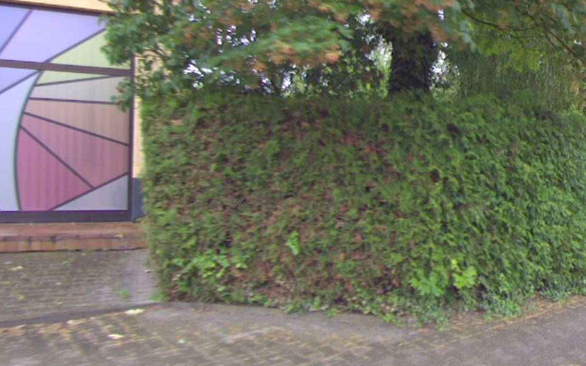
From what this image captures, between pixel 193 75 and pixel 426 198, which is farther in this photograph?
pixel 193 75

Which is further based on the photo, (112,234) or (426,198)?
(112,234)

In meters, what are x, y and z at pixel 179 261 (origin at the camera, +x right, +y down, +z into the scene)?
(-0.99, 0.69, 5.69)

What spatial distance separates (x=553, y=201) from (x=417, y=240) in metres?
1.75

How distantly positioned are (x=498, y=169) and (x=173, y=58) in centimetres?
306

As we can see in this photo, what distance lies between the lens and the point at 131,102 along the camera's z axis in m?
6.33

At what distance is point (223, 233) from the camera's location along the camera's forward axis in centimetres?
551

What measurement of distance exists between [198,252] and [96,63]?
4482mm

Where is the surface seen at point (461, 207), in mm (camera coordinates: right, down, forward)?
(1470, 205, 5068)

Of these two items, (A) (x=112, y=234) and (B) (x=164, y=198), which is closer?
(B) (x=164, y=198)

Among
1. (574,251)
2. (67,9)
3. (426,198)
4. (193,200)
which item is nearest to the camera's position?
(426,198)

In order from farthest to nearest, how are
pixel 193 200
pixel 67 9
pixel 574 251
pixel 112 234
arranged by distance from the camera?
pixel 67 9 → pixel 112 234 → pixel 574 251 → pixel 193 200

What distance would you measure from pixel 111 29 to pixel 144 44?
1.01 feet

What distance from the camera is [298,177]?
5.22 meters

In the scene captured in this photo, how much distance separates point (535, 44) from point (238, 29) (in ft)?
16.9

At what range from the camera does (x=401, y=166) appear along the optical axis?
4.84 metres

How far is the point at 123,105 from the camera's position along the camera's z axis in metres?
6.28

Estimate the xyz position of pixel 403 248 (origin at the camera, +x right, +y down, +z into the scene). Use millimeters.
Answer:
(924, 527, 4934)

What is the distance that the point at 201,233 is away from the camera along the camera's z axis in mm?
5621

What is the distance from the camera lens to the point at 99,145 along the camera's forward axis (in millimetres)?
9089

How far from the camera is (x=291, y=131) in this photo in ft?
17.1

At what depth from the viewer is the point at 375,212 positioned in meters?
5.01

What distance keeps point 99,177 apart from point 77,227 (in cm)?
98
